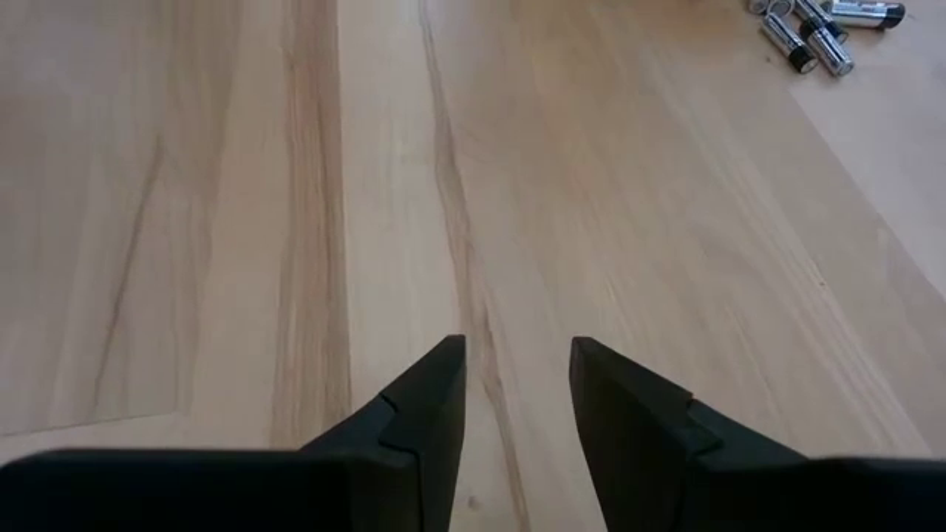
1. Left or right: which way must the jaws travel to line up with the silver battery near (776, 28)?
right
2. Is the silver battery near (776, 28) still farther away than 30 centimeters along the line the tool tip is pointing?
no
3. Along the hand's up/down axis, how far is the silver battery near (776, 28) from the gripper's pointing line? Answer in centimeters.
8.8 centimeters up
